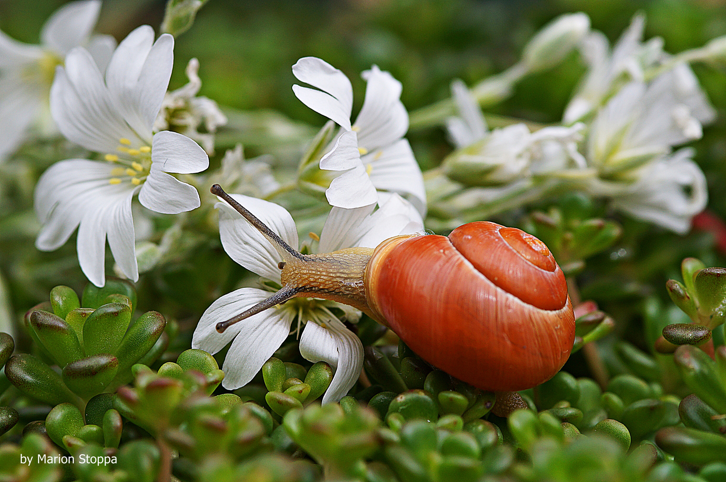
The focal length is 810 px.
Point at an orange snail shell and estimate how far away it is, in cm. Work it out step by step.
Pixel: (476, 304)
Edge pixels: (369, 262), (572, 341)
Apparent size = √((572 − 369)² + (341 − 262)²) = 218 px
Actual size ≈ 1.9 cm
Depth = focal length × actual size / apparent size = 810 × 1.9 / 218 = 7.1 cm
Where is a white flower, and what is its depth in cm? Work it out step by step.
Pixel: (122, 151)
Edge pixels: (91, 282), (139, 27)
Apparent size = √((139 − 91)² + (282 − 27)²) = 259 px
Actual size ≈ 2.7 cm
Depth = focal length × actual size / apparent size = 810 × 2.7 / 259 = 8.4 cm
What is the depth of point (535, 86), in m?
0.123
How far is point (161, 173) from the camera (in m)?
0.077
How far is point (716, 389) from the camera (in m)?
0.071
